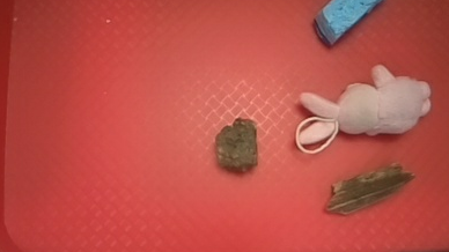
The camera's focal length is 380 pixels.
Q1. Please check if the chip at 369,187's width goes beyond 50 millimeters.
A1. no

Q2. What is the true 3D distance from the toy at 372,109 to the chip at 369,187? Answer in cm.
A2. about 5.8 centimeters

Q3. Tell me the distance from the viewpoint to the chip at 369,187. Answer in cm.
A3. about 27.9 centimeters

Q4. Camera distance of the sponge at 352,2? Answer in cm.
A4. about 28.0 centimeters

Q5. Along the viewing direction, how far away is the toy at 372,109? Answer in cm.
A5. about 26.0 centimeters

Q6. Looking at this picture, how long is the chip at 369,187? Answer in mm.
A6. about 66 millimeters

